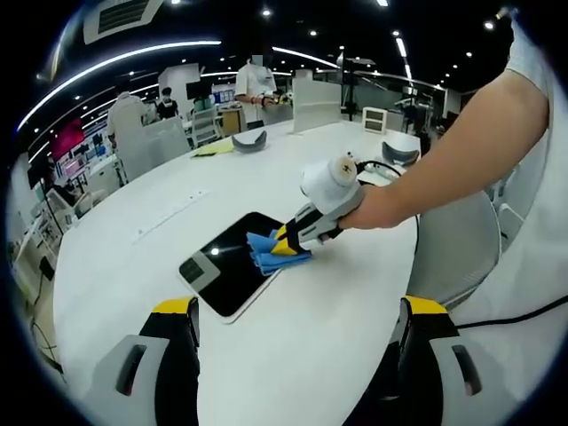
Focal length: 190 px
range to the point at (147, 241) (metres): 0.369
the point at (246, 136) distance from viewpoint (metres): 1.129
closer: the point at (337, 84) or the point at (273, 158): point at (273, 158)
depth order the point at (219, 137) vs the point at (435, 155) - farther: point at (219, 137)
